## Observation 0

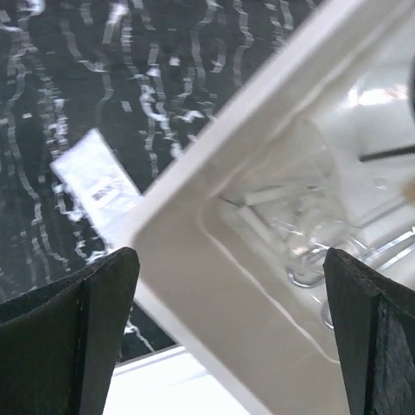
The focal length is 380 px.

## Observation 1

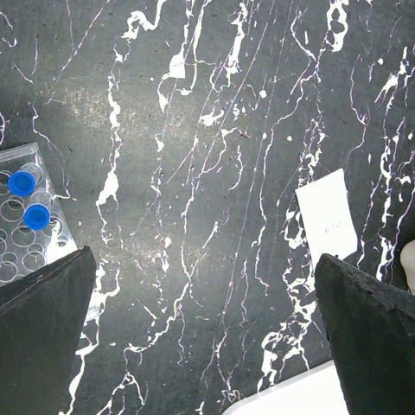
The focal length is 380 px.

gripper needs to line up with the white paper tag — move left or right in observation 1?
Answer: right
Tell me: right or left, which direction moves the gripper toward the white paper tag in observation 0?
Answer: left
